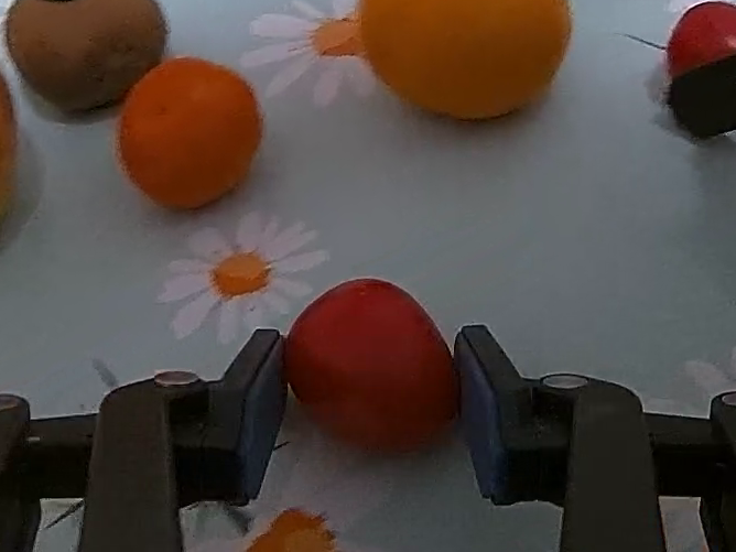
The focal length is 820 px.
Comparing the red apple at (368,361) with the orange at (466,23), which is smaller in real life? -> the red apple
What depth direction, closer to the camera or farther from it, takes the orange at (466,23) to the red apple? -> closer
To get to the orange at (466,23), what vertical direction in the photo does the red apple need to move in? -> up
